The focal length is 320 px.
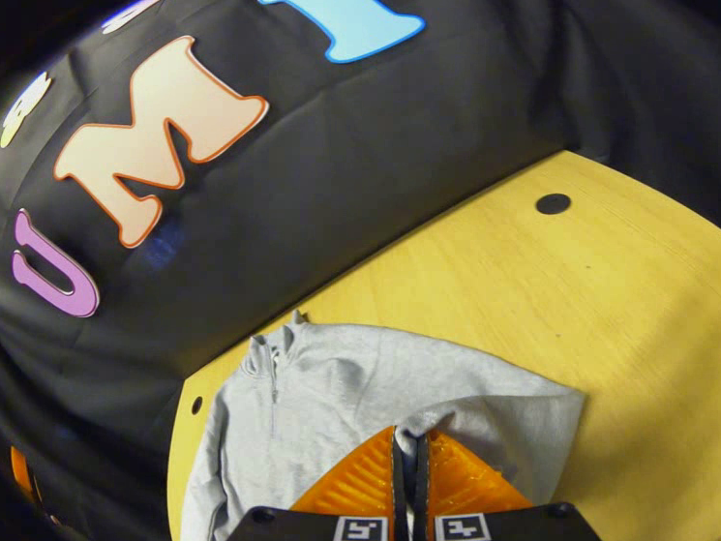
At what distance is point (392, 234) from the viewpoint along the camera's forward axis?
0.555 m

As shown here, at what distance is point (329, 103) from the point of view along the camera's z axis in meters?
0.410

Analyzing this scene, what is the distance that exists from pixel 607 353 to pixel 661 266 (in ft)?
0.466

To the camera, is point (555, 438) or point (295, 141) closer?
point (555, 438)

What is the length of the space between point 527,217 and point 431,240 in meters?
0.168

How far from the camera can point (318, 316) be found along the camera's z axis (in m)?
0.552

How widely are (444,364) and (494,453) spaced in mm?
195

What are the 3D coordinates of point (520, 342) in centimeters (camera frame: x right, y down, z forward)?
(16.7, 8.4, 28.7)

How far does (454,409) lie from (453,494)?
2.49 inches

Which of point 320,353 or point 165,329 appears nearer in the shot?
point 320,353

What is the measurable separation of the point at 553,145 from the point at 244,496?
84.6 centimetres

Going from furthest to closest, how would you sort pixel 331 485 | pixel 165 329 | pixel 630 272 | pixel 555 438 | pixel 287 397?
pixel 165 329, pixel 287 397, pixel 630 272, pixel 555 438, pixel 331 485

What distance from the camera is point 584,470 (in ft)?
0.497

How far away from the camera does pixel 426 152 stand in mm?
460

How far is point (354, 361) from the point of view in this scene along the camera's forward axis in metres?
0.398

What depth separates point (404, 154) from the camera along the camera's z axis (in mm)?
461

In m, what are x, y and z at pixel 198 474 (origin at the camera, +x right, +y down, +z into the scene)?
(-0.307, 0.382, 0.372)

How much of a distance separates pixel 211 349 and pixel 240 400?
0.809 feet

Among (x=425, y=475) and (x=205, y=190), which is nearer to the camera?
(x=425, y=475)

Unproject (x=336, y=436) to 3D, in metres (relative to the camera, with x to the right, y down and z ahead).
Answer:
(-0.037, 0.224, 0.323)

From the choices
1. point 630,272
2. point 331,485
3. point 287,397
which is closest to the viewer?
point 331,485

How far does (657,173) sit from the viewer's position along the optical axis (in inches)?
16.81

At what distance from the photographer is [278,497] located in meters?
0.289
